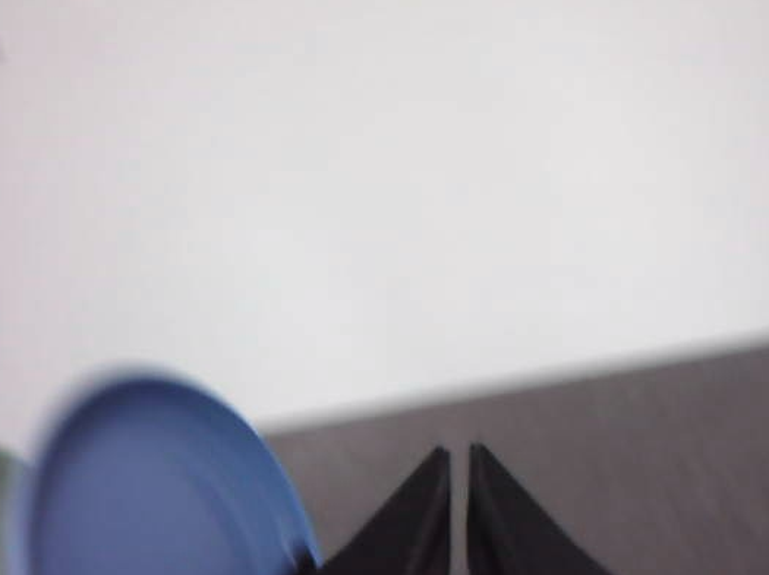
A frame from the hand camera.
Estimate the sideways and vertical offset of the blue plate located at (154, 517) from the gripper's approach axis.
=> Go 15.2 cm to the left and 14.6 cm down.
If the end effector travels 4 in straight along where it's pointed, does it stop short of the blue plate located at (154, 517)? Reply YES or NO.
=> YES.
